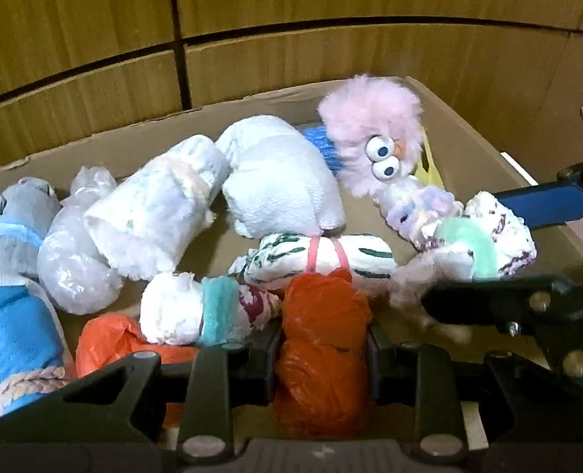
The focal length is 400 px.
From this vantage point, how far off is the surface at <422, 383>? 7.8 centimetres.
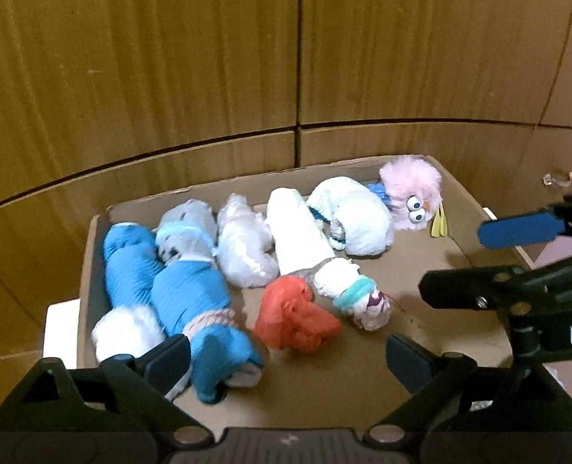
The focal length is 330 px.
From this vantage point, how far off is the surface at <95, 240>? 22.2 centimetres.
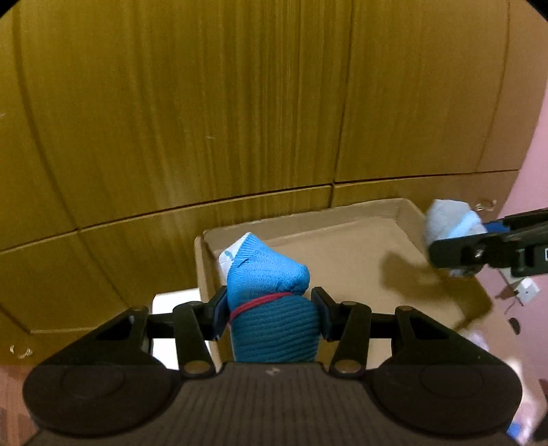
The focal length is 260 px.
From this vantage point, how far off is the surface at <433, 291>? 28.9 centimetres.
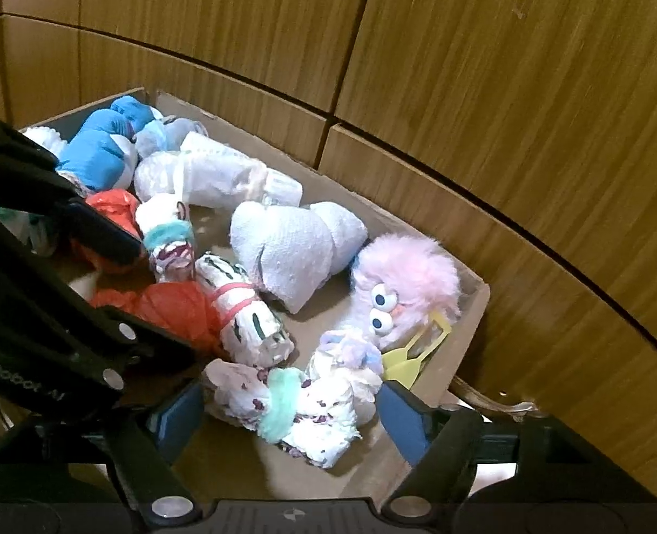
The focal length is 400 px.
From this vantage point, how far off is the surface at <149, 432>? 8.6 centimetres.
